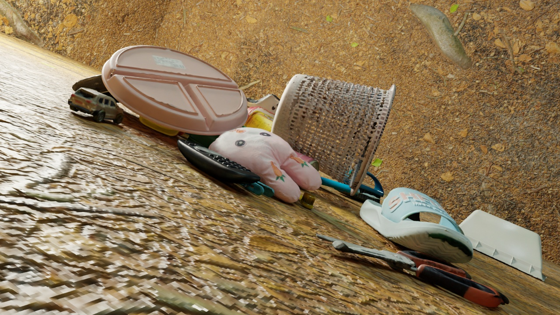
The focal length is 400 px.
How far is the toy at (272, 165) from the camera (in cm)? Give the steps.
Edges: (228, 130), (312, 190)
Actual span across the view ≈ 14.1 cm
Span in pixels = √((312 − 228)² + (190 − 130)²) = 103 px
Depth = focal length × actual span ÷ span in pixels = 400 × 14.1 ÷ 103 = 54.8 cm
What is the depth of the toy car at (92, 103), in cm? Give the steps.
Edges: (71, 94), (123, 118)
Actual span across the view ≈ 7.5 cm
Span in pixels = √((123 − 71)² + (118 − 94)²) = 57 px
Depth = focal length × actual span ÷ span in pixels = 400 × 7.5 ÷ 57 = 52.6 cm
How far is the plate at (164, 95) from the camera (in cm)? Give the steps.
Edges: (103, 65), (245, 121)
Actual span across the view ≈ 23.9 cm
Span in pixels = √((245 − 103)² + (121 − 65)²) = 153 px
Depth = focal length × actual span ÷ span in pixels = 400 × 23.9 ÷ 153 = 62.5 cm
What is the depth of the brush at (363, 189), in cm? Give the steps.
Edges: (347, 196), (373, 175)
Actual span across the view ≈ 8.2 cm
Span in pixels = √((373 − 347)² + (196 − 175)²) = 33 px
Depth = focal length × actual span ÷ span in pixels = 400 × 8.2 ÷ 33 = 99.4 cm
